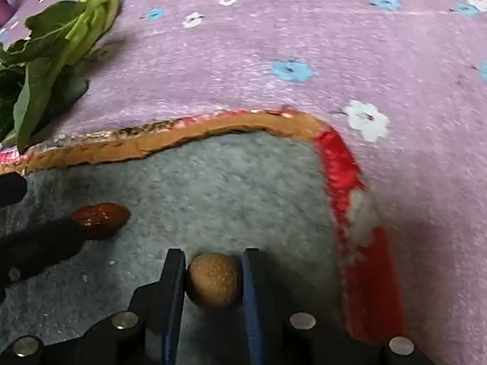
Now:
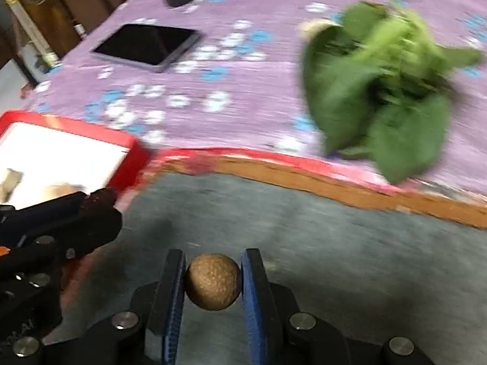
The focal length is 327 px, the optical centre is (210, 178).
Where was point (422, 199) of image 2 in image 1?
[38, 158]
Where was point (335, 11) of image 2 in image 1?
hidden
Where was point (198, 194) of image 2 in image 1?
out of view
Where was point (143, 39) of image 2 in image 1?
out of view
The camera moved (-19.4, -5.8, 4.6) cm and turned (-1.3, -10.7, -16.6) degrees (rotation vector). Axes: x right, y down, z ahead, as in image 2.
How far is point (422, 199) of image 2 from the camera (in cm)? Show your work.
In image 1: (38, 158)
Lens distortion: too large to triangulate
Depth ≈ 16.6 cm
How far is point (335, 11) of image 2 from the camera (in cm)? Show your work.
In image 1: hidden, so can't triangulate
Depth ≈ 32.3 cm
